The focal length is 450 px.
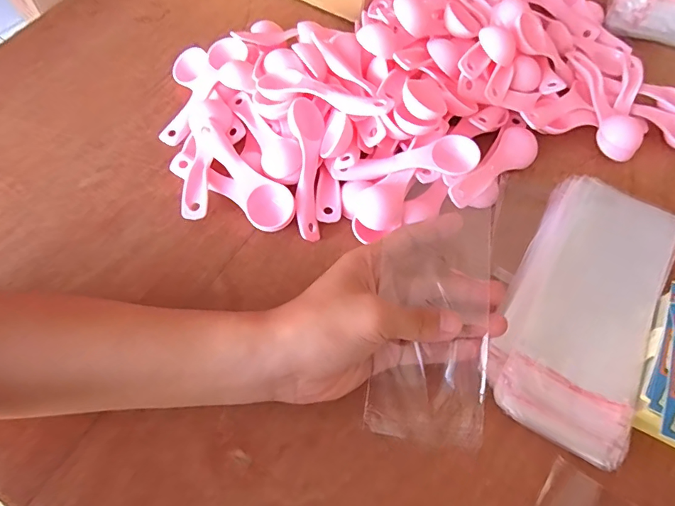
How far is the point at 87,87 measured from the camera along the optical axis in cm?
43.3

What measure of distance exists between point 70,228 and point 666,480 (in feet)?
1.519

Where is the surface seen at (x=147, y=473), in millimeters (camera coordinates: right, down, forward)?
(-120, 138, 283)

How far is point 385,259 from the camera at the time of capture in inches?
11.49

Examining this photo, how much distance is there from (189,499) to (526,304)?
25.8cm

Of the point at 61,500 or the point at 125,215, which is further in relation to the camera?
the point at 125,215

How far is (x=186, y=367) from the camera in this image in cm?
24.7

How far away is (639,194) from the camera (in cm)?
40.2

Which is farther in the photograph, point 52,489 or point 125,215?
point 125,215

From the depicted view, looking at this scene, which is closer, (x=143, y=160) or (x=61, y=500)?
(x=61, y=500)

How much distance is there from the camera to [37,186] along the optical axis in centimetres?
37.8

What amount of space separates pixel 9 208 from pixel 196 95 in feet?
0.590

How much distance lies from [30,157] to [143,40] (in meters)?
0.176

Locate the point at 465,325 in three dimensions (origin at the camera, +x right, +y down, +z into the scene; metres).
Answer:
(0.079, 0.045, 0.280)

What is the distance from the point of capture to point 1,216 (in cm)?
36.3

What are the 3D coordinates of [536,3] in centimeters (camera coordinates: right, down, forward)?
(21.7, -27.2, 49.3)

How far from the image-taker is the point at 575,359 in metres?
0.303

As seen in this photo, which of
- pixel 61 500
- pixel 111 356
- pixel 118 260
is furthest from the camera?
pixel 118 260

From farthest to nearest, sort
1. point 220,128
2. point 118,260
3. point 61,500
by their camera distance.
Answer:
1. point 220,128
2. point 118,260
3. point 61,500

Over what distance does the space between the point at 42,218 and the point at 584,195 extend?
0.442m

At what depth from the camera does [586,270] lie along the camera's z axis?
0.333m

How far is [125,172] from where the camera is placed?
0.386 m

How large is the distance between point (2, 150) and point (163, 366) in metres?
0.291
